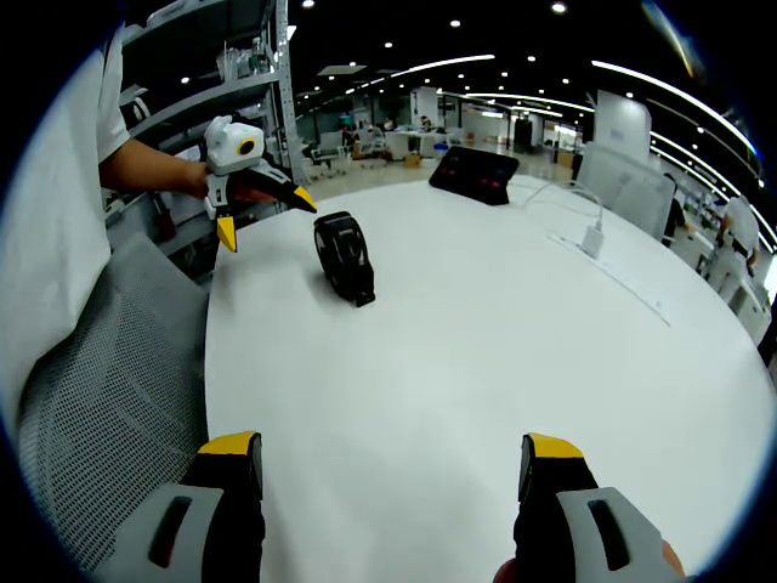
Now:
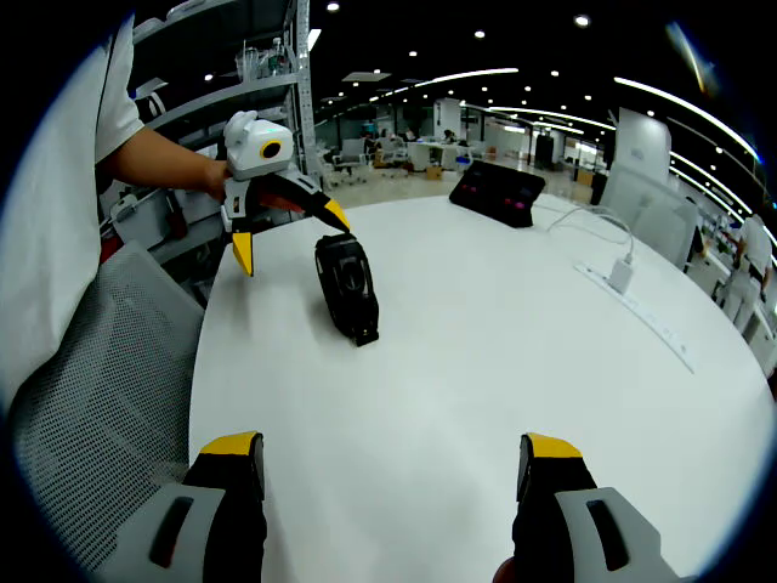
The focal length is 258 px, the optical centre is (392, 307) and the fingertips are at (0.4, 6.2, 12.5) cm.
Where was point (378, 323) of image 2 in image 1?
[374, 287]
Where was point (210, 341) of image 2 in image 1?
[217, 322]
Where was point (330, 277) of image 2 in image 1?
[330, 247]
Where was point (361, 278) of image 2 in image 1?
[358, 247]
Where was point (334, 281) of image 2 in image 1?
[334, 249]
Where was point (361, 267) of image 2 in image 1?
[357, 238]
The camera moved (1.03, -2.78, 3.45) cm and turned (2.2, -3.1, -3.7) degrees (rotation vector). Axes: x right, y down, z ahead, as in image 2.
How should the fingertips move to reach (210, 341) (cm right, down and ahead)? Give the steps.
Match in image 1: (217, 322)
Lens distortion: too large to triangulate
Estimated depth ≈ 25.4 cm
Right of the camera ≈ -22.0 cm
Down from the camera ≈ 4.1 cm
From the fingertips = (right, down, depth) - fingertips = (-22.0, 4.1, 25.4) - (0.4, 6.2, 12.5) = (-22.4, -2.1, 12.9) cm
Between the fingers? no
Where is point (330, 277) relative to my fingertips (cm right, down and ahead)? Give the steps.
Match in image 1: (330, 247)
Lens distortion: too large to triangulate
Estimated depth ≈ 23.6 cm
Right of the camera = (x - centre x) · depth / focal length = (330 - 392) · 23.6 / 258 = -5.7 cm
Down from the camera = (y - centre y) · depth / focal length = (277 - 307) · 23.6 / 258 = -2.7 cm
From the fingertips = (right, down, depth) - fingertips = (-5.7, -2.7, 23.6) - (0.4, 6.2, 12.5) = (-6.1, -8.9, 11.1) cm
Between the fingers? no
